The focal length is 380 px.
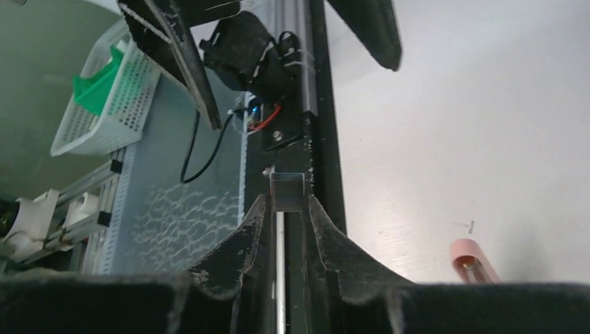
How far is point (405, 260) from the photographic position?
372 millimetres

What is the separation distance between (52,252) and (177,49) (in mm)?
970

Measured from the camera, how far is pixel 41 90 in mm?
1375

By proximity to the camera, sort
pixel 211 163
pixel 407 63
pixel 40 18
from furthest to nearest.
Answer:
pixel 40 18, pixel 211 163, pixel 407 63

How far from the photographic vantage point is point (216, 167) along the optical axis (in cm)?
61.6

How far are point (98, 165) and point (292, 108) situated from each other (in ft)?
2.13

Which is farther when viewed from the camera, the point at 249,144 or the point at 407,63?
the point at 249,144

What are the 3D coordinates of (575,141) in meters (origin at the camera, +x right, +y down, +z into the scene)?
(0.236, -0.022, 0.318)

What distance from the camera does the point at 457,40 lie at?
42.8 cm

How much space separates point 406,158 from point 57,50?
1331mm

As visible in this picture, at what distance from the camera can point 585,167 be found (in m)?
0.31

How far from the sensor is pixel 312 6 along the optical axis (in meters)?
0.63

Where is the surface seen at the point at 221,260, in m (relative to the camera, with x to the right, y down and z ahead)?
(-0.016, 0.021, 0.085)

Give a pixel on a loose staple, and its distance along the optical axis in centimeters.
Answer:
(471, 226), 34.6 centimeters

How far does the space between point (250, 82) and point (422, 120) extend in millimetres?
231

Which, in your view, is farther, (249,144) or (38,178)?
(38,178)

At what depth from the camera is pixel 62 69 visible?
52.54 inches

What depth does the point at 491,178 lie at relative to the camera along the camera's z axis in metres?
0.35
